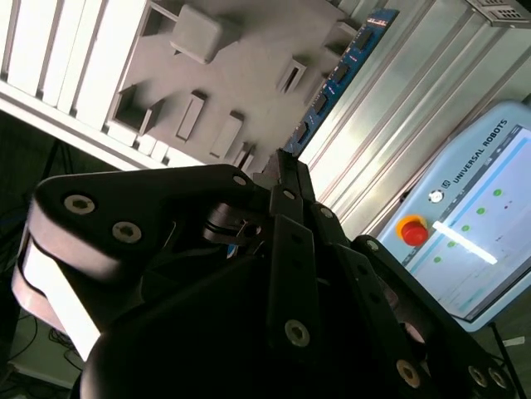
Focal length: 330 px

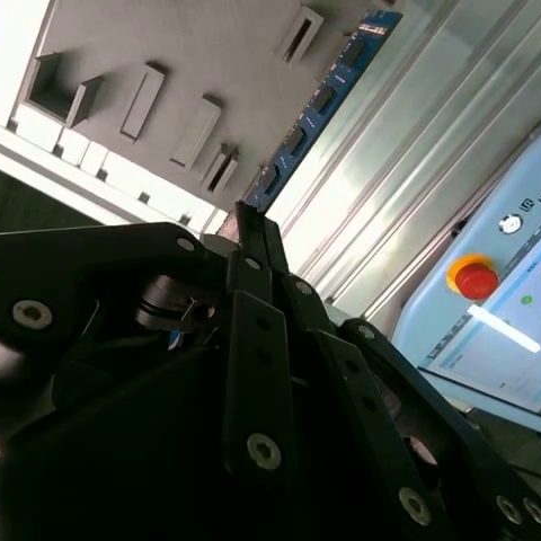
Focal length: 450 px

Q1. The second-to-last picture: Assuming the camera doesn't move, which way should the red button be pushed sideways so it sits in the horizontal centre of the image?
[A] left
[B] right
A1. [A] left

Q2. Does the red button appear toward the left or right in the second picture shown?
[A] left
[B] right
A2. [B] right

